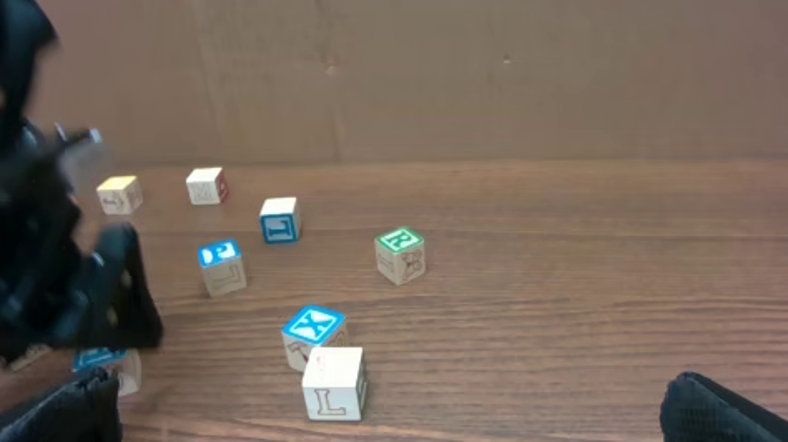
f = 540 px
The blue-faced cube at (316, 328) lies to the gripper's left.
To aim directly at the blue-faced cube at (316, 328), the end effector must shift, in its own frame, down.
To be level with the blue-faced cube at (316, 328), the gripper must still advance 19.9 cm.
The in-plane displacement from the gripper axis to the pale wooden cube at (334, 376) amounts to 4.0 cm left and 14.2 cm down.
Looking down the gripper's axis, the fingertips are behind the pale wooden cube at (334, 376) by 16.0 cm.
